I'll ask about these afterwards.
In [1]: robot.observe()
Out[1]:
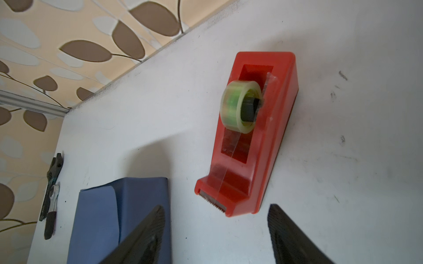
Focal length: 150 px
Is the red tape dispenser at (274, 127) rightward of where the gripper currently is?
yep
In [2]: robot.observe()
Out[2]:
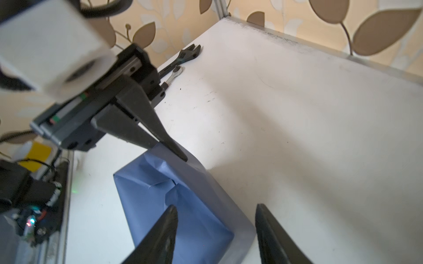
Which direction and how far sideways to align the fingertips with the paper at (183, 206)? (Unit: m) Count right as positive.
-0.028
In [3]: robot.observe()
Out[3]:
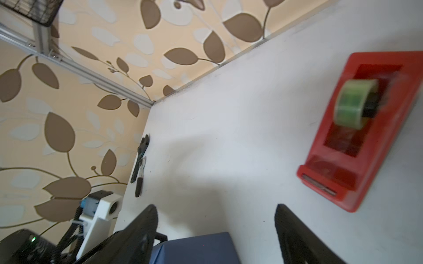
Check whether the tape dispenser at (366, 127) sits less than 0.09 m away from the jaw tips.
nope
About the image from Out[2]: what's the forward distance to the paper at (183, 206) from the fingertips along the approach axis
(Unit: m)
0.026
